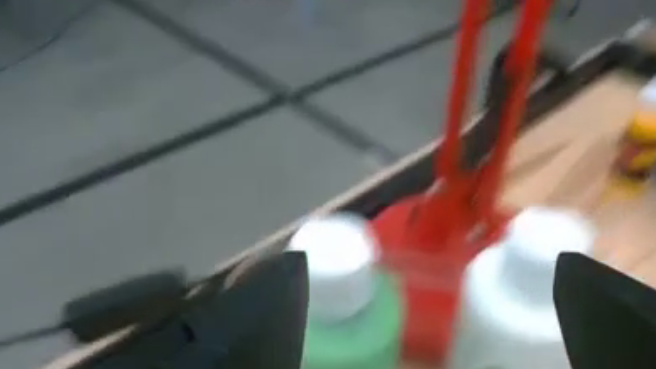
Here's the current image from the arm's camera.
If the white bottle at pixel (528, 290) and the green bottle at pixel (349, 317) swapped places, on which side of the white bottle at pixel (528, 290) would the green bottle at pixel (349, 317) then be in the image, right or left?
Right.

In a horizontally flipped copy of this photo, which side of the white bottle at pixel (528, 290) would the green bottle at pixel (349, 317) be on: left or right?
Right.

